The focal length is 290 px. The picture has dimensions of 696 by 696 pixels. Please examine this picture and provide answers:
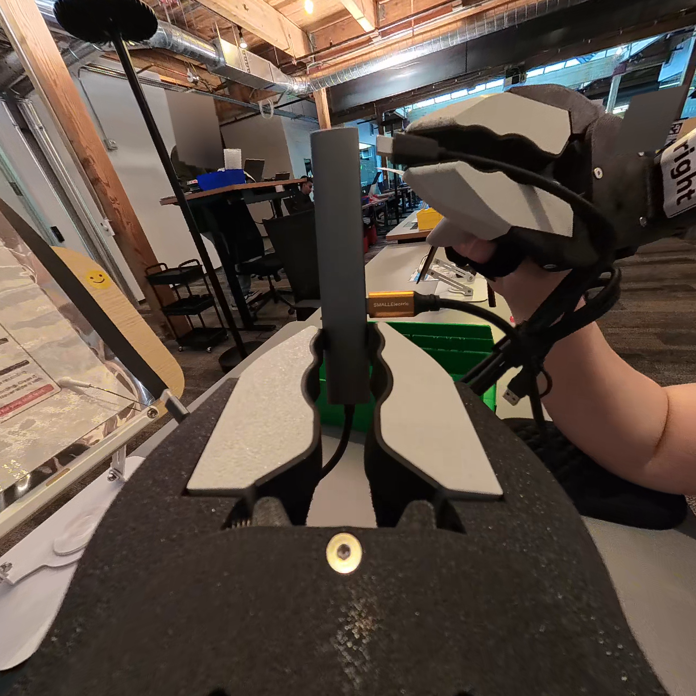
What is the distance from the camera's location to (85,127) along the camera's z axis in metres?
2.18

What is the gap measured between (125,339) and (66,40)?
156.14 inches

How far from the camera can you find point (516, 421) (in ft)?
1.36

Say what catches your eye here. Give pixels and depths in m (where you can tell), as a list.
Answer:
- orange usb-c plug (392, 304): 0.136 m
- tilted board (56, 357): 0.314 m
- dark grey stick-shaped hub (337, 244): 0.129 m
- black pole stand (179, 194): 1.706 m
- black cable plug (414, 147)
- green bin (433, 350)

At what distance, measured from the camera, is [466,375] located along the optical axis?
0.19 metres

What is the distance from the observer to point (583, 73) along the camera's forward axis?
15.687ft

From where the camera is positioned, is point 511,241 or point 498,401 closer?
point 511,241

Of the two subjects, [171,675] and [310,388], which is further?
[310,388]

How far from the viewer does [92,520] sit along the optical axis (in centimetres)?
38.9

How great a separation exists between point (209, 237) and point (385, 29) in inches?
190.01

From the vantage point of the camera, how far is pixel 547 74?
5.00 metres

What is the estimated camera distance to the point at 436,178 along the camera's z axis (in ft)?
0.43

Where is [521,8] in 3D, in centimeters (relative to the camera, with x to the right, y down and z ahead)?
(232.1, -453.4, 390.0)

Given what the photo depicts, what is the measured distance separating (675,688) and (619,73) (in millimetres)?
7497

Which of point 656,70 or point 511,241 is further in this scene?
point 656,70

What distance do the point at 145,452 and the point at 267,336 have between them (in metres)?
2.18

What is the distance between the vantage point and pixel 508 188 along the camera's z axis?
5.37 inches

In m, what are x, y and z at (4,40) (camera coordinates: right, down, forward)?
(-3.069, -2.746, 2.607)
